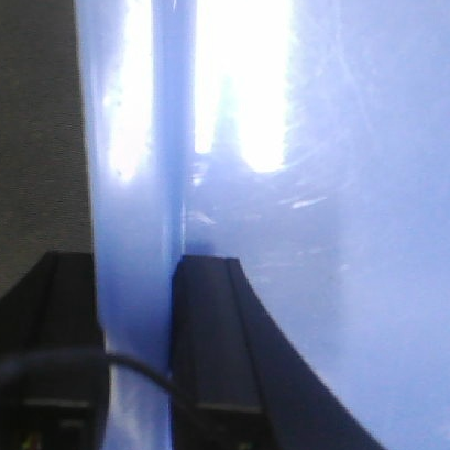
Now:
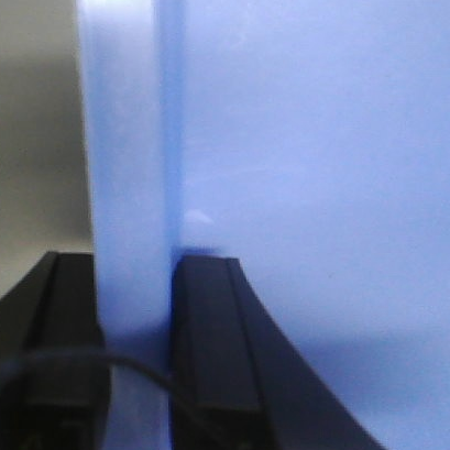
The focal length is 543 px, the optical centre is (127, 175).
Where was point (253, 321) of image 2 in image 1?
[251, 321]
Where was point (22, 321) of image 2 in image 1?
on the gripper
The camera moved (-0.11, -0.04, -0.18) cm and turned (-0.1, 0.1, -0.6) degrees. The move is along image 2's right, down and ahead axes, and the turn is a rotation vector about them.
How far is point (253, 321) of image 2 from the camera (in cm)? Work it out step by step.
In image 1: (251, 321)
Lens distortion: small
With the camera's turn undone = (251, 321) rotated by (0.1, -0.1, 0.6) degrees = (248, 321)
Shift in x = 248 - 253 = -5 px, too small to triangulate
Estimated depth: about 8.9 cm
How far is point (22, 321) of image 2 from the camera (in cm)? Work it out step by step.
In image 1: it moves with the camera, so can't triangulate
Estimated depth: about 8.3 cm
